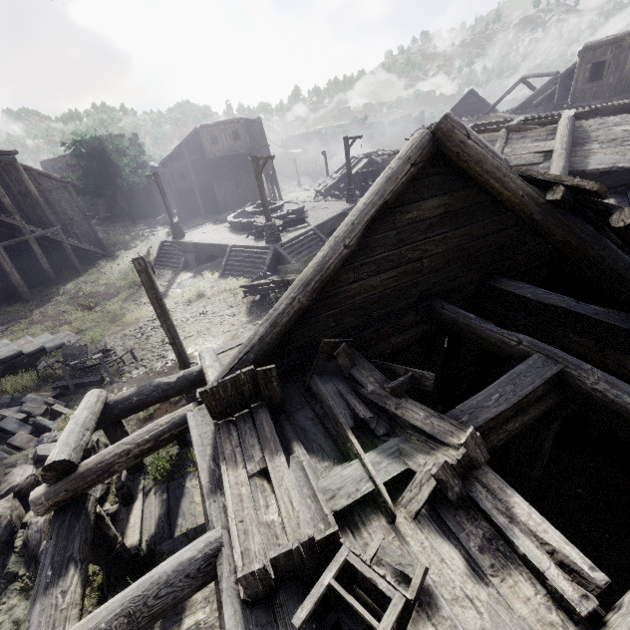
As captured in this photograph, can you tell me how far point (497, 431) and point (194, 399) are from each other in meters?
8.59

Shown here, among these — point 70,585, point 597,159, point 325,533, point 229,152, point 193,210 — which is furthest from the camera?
point 193,210

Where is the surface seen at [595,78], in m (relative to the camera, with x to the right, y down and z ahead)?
(17.59, -14.85, 19.97)

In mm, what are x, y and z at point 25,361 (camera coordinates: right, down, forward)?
(-12738, 2029, 14013)

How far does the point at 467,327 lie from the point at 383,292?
157cm

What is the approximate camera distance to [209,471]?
3.90 metres

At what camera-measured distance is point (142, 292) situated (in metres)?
19.7

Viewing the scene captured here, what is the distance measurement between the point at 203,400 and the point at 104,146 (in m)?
44.4

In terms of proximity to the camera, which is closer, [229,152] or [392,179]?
[392,179]

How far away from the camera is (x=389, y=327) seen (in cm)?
607

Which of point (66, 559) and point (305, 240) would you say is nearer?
point (66, 559)

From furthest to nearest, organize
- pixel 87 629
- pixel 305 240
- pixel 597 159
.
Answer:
pixel 305 240, pixel 597 159, pixel 87 629

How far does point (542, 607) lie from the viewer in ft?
8.21

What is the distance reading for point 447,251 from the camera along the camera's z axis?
6.19 m

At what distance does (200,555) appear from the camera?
10.2ft

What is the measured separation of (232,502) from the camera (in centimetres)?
335

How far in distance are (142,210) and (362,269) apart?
52223 millimetres

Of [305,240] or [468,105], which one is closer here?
[305,240]

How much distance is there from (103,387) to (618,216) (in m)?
14.5

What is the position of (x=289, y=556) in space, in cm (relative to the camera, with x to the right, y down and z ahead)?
(-21, 201, 267)

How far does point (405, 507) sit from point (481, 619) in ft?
3.15

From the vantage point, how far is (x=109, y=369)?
1253 centimetres

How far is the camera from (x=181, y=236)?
24.9 m
